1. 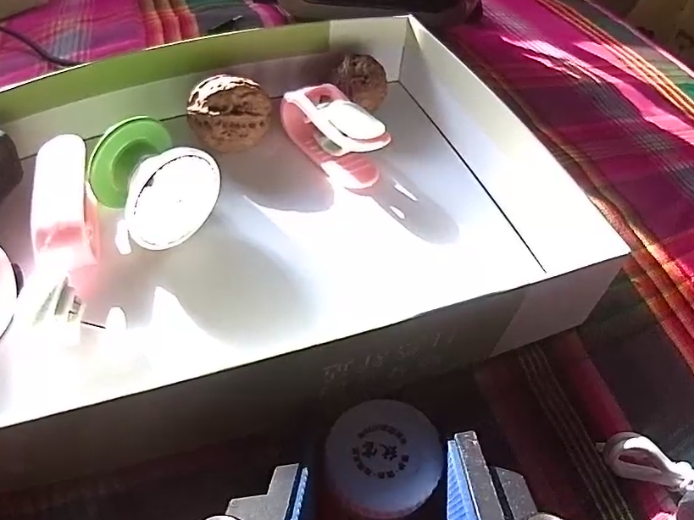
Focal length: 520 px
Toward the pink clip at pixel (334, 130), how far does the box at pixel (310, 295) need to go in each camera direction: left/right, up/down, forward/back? 0.5 centimetres to the right, 5.7 centimetres up, 1.9 centimetres forward
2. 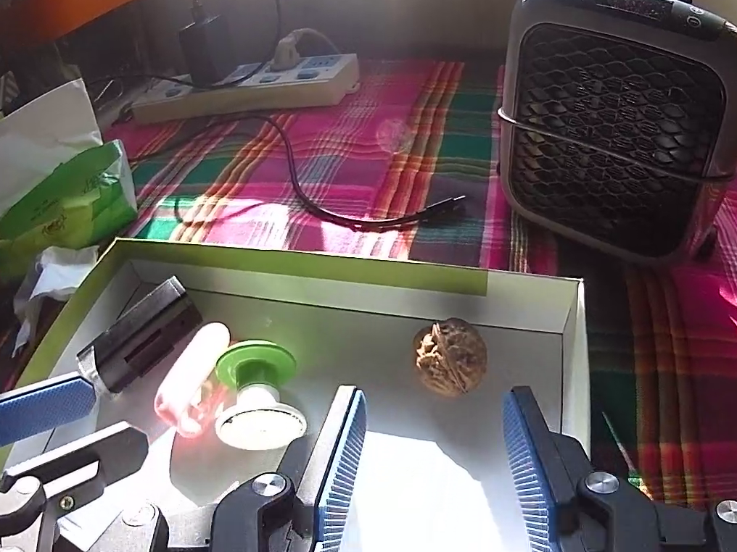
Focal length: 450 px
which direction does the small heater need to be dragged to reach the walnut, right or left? left
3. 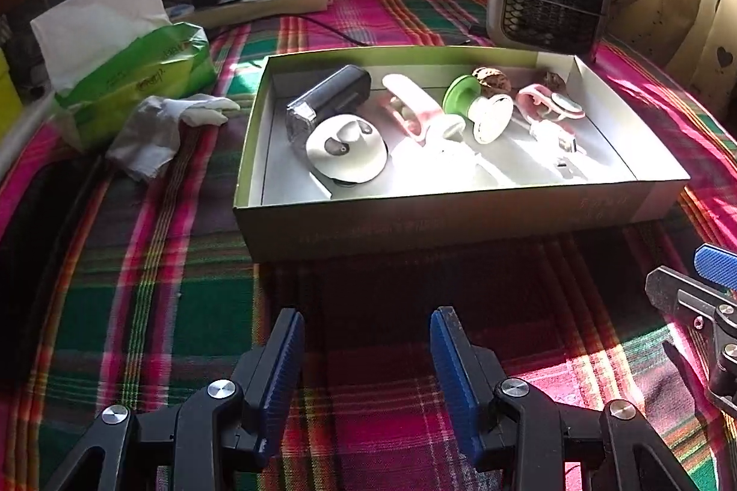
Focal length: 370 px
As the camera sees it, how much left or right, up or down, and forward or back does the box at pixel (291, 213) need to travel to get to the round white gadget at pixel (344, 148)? 1.7 centimetres to the right, 3.4 centimetres up, 4.6 centimetres forward
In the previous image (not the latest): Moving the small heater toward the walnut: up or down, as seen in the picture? down
